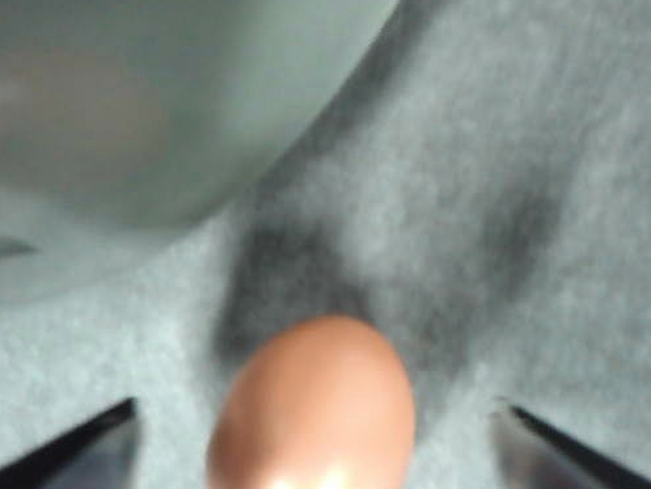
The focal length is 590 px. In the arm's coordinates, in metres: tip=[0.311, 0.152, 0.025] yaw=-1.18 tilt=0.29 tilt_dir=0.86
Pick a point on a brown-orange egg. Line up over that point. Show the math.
Brown-orange egg: at (312, 445)
Where the gripper would land: (315, 410)
Gap right in the image: about 0.002 m
Gap up in the image: about -0.001 m
Image right, in the arm's axes = (cos(yaw), sin(yaw)) = (cos(-1.18), sin(-1.18)) = (0.381, -0.925)
Image up, in the arm's axes = (-sin(yaw), cos(yaw)) = (0.925, 0.381)
Move = gap right * image right + gap up * image up = 0.002 * (0.381, -0.925) + (-0.001) * (0.925, 0.381) = (0.000, -0.002) m
Target = tip + move = (0.311, 0.152) + (0.000, -0.002) = (0.311, 0.150) m
Length of the move = sqrt(0.000^2 + (-0.002)^2) = 0.002 m
Lined up already (within 0.02 m)? 0.002 < 0.02, so yes
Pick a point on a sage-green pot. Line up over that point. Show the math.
Sage-green pot: at (123, 101)
Where the gripper would land: (315, 410)
Gap right in the image: about -0.008 m
Gap up in the image: about 0.052 m
Image right, in the arm's axes = (cos(yaw), sin(yaw)) = (cos(-1.18), sin(-1.18)) = (0.381, -0.925)
Image up, in the arm's axes = (-sin(yaw), cos(yaw)) = (0.925, 0.381)
Move = gap right * image right + gap up * image up = -0.008 * (0.381, -0.925) + 0.052 * (0.925, 0.381) = (0.045, 0.027) m
Target = tip + move = (0.311, 0.152) + (0.045, 0.027) = (0.356, 0.179) m
Length of the move = sqrt(0.045^2 + 0.027^2) = 0.052 m
Lined up already (within 0.02 m)? 0.052 >= 0.02, so no
